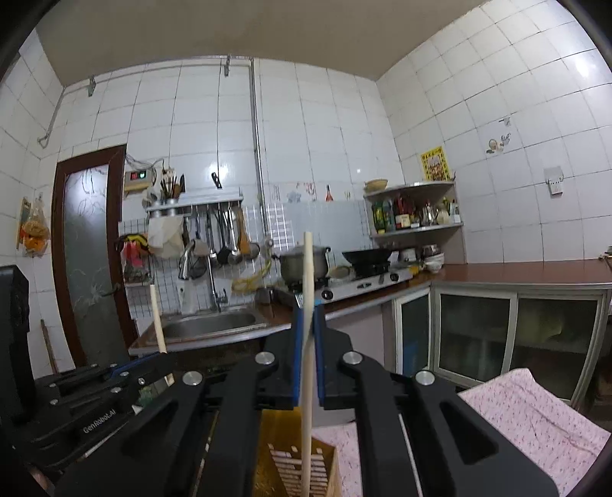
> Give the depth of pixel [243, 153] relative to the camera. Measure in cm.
Approx. 144.2 centimetres.
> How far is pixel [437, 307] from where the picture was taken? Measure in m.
Approx. 1.193 metres.
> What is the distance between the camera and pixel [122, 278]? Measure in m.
Approx. 1.103 metres.
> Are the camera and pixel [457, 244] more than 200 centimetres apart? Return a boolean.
False
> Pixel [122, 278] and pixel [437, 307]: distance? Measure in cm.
Approx. 188.7 centimetres.
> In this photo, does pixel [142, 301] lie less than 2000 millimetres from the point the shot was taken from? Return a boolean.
True
